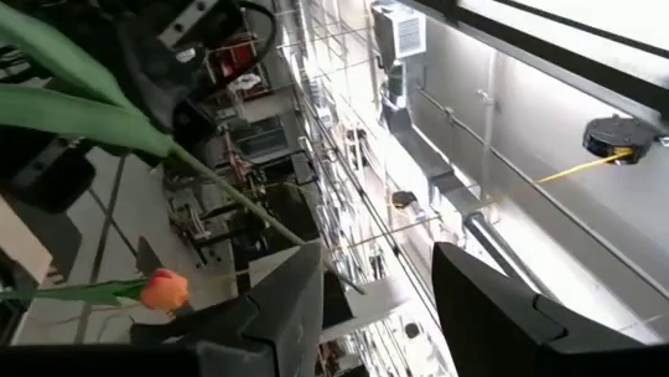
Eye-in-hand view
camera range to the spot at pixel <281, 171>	5.383 m.
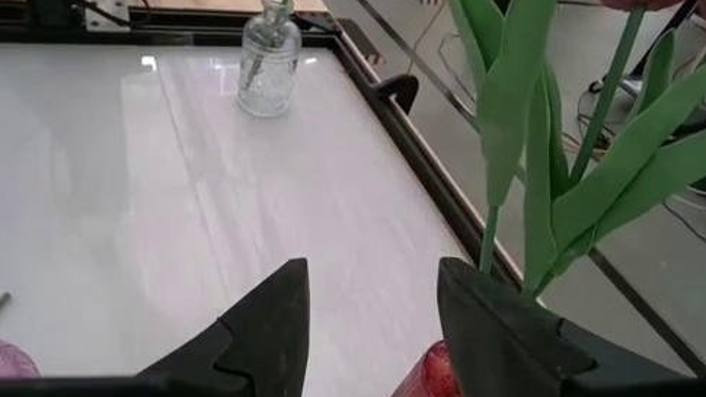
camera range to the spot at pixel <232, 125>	0.538 m.
